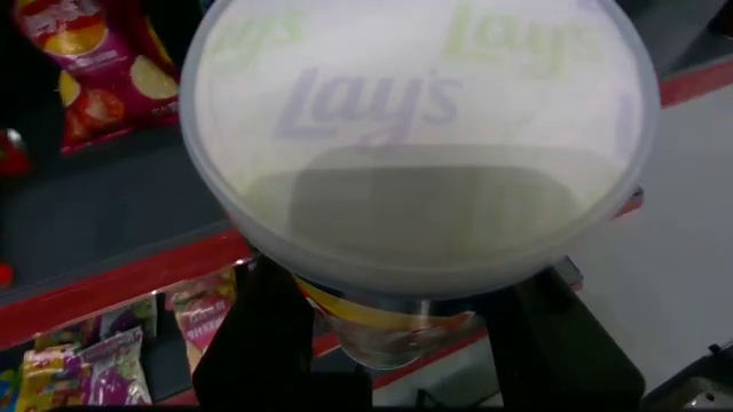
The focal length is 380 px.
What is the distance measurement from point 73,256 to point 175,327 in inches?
16.47

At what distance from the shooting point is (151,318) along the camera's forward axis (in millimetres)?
707

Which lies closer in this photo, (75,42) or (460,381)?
(75,42)

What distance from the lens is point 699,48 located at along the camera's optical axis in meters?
0.512

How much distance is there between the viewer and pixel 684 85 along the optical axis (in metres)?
0.488

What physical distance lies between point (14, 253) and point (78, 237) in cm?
5.6

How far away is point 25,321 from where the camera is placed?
32.3 cm

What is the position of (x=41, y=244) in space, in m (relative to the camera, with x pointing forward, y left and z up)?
(0.351, 0.311, -0.034)

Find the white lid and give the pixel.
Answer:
(419, 126)

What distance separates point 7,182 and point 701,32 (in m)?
0.915

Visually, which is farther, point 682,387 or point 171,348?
point 171,348

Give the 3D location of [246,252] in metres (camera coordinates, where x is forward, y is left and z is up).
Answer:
(0.361, 0.118, -0.042)

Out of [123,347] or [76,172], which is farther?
[123,347]

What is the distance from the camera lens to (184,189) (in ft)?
1.262

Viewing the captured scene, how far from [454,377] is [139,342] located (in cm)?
86.8

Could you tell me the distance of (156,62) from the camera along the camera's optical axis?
41.9 centimetres

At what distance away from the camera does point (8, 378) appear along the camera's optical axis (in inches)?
25.63

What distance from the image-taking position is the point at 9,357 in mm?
671
